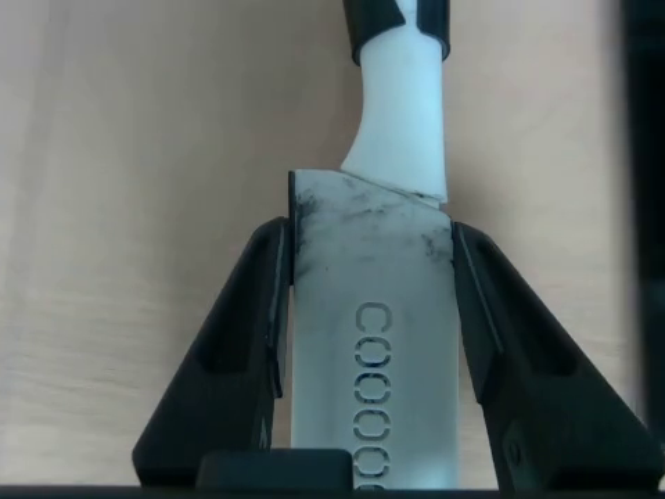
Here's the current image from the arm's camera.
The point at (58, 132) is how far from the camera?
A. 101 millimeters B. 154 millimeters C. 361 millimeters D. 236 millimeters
B

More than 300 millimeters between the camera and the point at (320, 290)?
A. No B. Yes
A

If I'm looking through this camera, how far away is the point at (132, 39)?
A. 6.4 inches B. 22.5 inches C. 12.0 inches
A

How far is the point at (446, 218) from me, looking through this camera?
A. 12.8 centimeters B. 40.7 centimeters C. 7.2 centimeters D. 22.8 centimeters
A

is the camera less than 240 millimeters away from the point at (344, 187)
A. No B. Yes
B

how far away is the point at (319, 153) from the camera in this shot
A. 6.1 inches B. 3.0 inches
A

